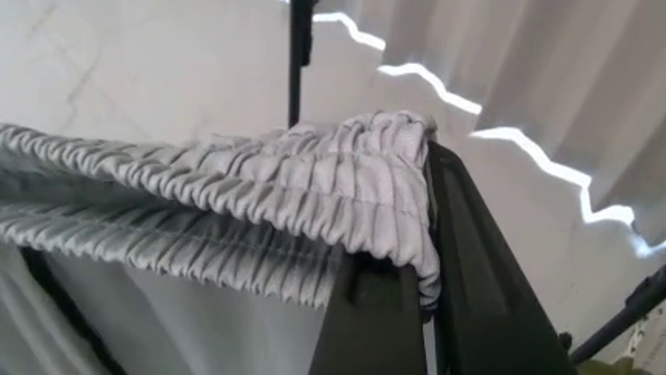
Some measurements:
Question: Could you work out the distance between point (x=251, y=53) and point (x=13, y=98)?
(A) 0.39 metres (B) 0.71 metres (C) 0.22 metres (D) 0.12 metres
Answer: (B) 0.71 metres

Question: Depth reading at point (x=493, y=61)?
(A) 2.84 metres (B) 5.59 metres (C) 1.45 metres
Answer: (C) 1.45 metres

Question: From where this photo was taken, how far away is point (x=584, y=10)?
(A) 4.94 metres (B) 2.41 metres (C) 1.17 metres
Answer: (C) 1.17 metres

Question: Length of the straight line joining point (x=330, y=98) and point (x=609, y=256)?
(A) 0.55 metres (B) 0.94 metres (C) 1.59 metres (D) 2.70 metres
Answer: (B) 0.94 metres

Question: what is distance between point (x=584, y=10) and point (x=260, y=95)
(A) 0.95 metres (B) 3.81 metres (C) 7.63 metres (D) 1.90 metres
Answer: (A) 0.95 metres

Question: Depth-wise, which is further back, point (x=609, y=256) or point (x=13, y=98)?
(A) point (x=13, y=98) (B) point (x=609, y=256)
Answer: (A) point (x=13, y=98)

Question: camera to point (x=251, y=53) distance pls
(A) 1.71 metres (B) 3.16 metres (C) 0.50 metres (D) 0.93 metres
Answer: (A) 1.71 metres

